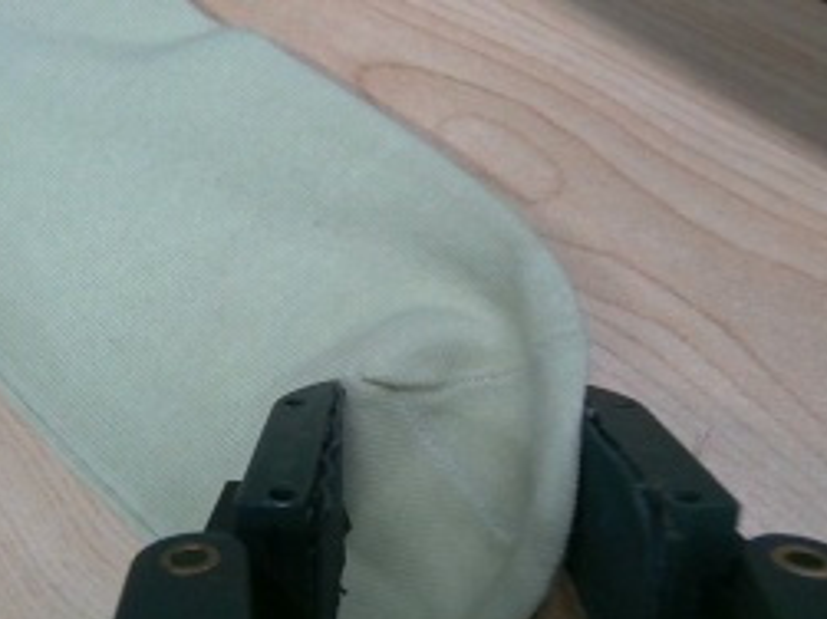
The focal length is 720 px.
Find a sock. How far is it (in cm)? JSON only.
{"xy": [186, 242], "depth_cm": 11.5}
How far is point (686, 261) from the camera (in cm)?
11.7
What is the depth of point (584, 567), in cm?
8.5
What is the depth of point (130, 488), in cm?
10.0
